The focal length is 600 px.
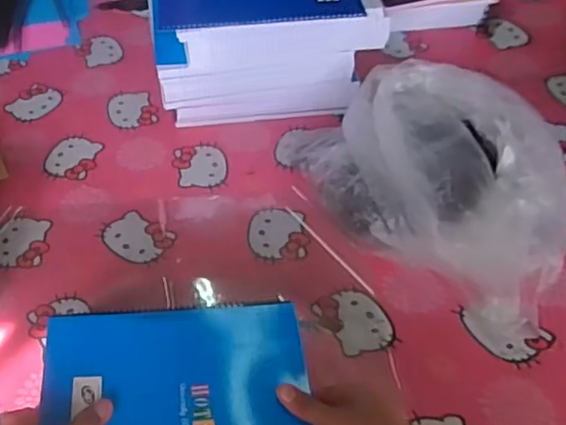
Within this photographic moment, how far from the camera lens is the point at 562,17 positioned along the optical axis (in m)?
1.116

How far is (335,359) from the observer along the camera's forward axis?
660mm

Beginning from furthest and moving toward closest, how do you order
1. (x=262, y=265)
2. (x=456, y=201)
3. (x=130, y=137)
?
(x=130, y=137) → (x=262, y=265) → (x=456, y=201)

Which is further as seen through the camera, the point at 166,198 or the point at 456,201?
the point at 166,198

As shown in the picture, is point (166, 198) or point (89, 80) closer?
point (166, 198)

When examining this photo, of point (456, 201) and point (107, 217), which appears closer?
point (456, 201)

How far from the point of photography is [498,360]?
2.229 ft

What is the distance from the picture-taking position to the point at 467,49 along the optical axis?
1.046m

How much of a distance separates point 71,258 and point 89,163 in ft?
0.545

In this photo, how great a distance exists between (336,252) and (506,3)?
65.0cm

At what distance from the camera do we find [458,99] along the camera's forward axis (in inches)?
30.82

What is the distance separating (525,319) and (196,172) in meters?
0.420

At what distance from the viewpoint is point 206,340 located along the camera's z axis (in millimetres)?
575

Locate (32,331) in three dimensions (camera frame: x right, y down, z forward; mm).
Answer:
(-280, 134, 632)

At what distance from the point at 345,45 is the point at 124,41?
40.2 centimetres

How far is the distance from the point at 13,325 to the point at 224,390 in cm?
26.6

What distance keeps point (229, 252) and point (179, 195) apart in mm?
114

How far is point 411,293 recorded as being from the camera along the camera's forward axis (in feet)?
2.340

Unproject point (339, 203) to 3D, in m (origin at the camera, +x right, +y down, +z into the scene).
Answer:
(0.063, -0.009, 0.753)

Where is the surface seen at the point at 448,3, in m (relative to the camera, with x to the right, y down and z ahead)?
(0.250, -0.327, 1.041)

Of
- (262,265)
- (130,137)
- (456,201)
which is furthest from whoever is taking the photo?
(130,137)

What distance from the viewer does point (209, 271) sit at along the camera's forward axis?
714mm

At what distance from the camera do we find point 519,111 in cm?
75.2
